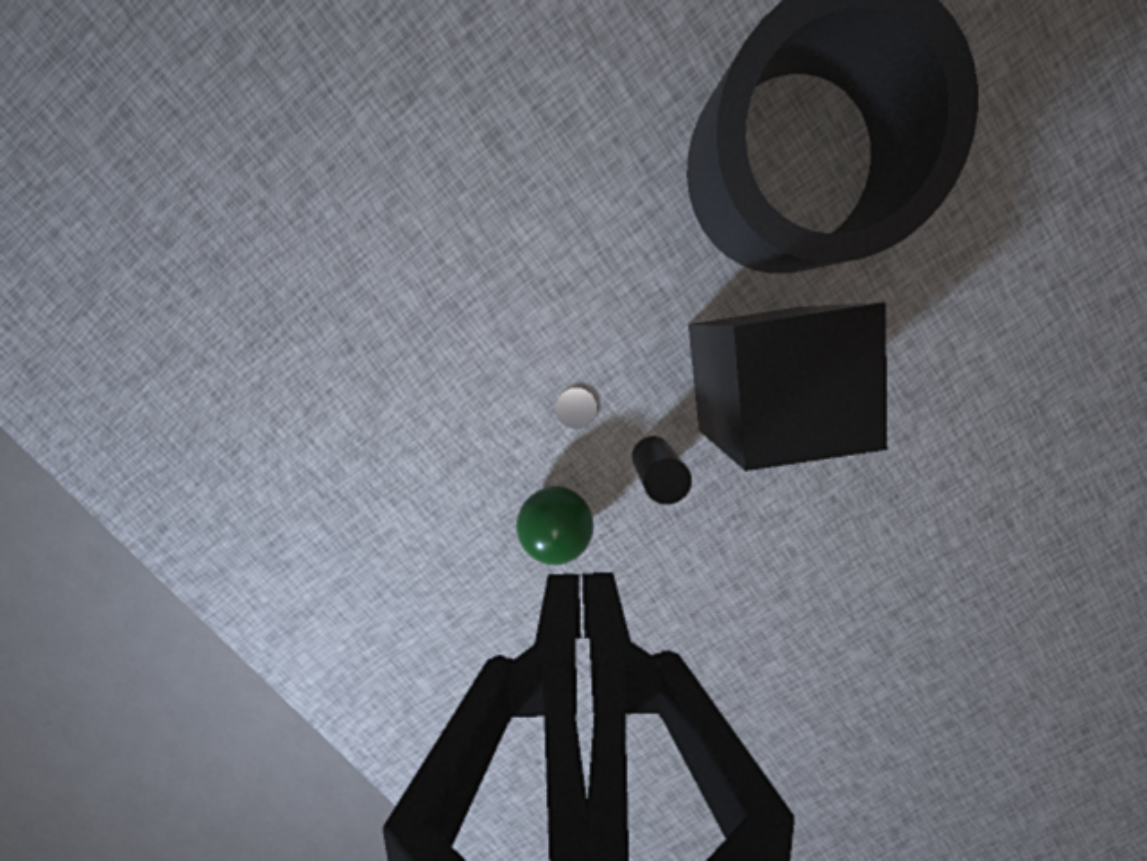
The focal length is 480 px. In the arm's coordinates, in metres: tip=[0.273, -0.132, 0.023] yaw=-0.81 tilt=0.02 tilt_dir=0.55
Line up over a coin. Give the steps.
Coin: at (576, 408)
Where the gripper would land: (578, 518)
Offset right in the image ~ 0.000 m
Offset up in the image ~ 0.048 m
Image right, in the arm's axes = (cos(yaw), sin(yaw)) = (cos(-0.81), sin(-0.81)) = (0.689, -0.724)
Image up, in the arm's axes = (-sin(yaw), cos(yaw)) = (0.724, 0.689)
Move = offset right * image right + offset up * image up = 0.000 * (0.689, -0.724) + 0.048 * (0.724, 0.689) = (0.035, 0.033) m
Goal = tip + move = (0.273, -0.132) + (0.035, 0.033) = (0.308, -0.099) m
Length of the move = sqrt(0.035**2 + 0.033**2) = 0.048 m
Lined up before moving (within 0.02 m)? 0.048 >= 0.02, so no
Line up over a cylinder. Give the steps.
Cylinder: at (662, 470)
Where the gripper would land: (578, 518)
Offset right in the image ~ 0.038 m
Offset up in the image ~ 0.026 m
Image right, in the arm's axes = (cos(yaw), sin(yaw)) = (cos(-0.81), sin(-0.81)) = (0.689, -0.724)
Image up, in the arm's axes = (-sin(yaw), cos(yaw)) = (0.724, 0.689)
Move = offset right * image right + offset up * image up = 0.038 * (0.689, -0.724) + 0.026 * (0.724, 0.689) = (0.045, -0.010) m
Goal = tip + move = (0.273, -0.132) + (0.045, -0.010) = (0.318, -0.142) m
Length of the move = sqrt(0.045**2 + (-0.010)**2) = 0.046 m
Lined up before moving (within 0.02 m)? 0.046 >= 0.02, so no
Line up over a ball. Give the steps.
Ball: at (554, 526)
Where the gripper would land: (578, 518)
Offset right in the image ~ -0.011 m
Offset up in the image ~ -0.002 m
Image right, in the arm's axes = (cos(yaw), sin(yaw)) = (cos(-0.81), sin(-0.81)) = (0.689, -0.724)
Image up, in the arm's axes = (-sin(yaw), cos(yaw)) = (0.724, 0.689)
Move = offset right * image right + offset up * image up = -0.011 * (0.689, -0.724) + (-0.002) * (0.724, 0.689) = (-0.009, 0.007) m
Goal = tip + move = (0.273, -0.132) + (-0.009, 0.007) = (0.264, -0.125) m
Length of the move = sqrt((-0.009)**2 + 0.007**2) = 0.011 m
Lined up before moving (within 0.02 m)? 0.011 < 0.02, so yes
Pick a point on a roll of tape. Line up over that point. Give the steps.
Roll of tape: at (898, 108)
Where the gripper would land: (578, 518)
Offset right in the image ~ 0.141 m
Offset up in the image ~ 0.175 m
Image right, in the arm's axes = (cos(yaw), sin(yaw)) = (cos(-0.81), sin(-0.81)) = (0.689, -0.724)
Image up, in the arm's axes = (-sin(yaw), cos(yaw)) = (0.724, 0.689)
Move = offset right * image right + offset up * image up = 0.141 * (0.689, -0.724) + 0.175 * (0.724, 0.689) = (0.224, 0.018) m
Goal = tip + move = (0.273, -0.132) + (0.224, 0.018) = (0.497, -0.114) m
Length of the move = sqrt(0.224**2 + 0.018**2) = 0.225 m
Lined up before moving (within 0.02 m)? 0.225 >= 0.02, so no
